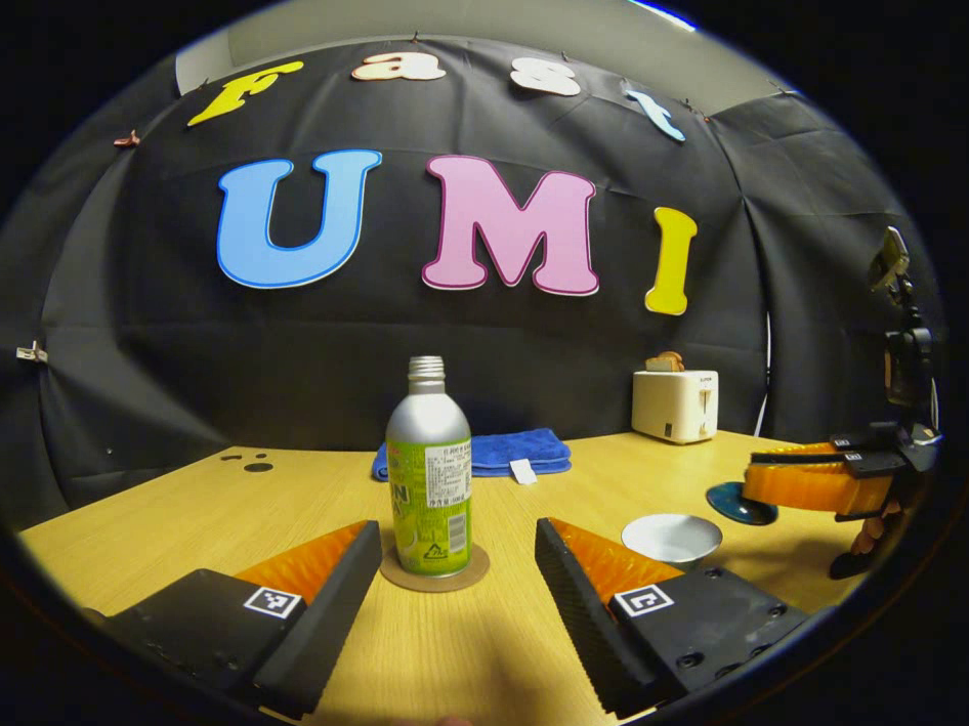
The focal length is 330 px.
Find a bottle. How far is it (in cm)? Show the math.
Pixel: (428, 433)
Endpoints: (387, 467), (470, 465)
Apparent size = sqrt((470 - 387)^2 + (467 - 465)^2) = 83 px
Physical size ≈ 5.9 cm
Depth = focal length * physical size / apparent size = 330 * 5.9 / 83 = 23.5 cm
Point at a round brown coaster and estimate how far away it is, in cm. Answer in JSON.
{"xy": [414, 582], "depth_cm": 21.1}
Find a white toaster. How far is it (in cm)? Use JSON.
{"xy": [674, 395], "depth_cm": 59.6}
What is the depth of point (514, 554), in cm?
25.8
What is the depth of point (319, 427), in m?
0.569
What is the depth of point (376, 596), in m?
0.193
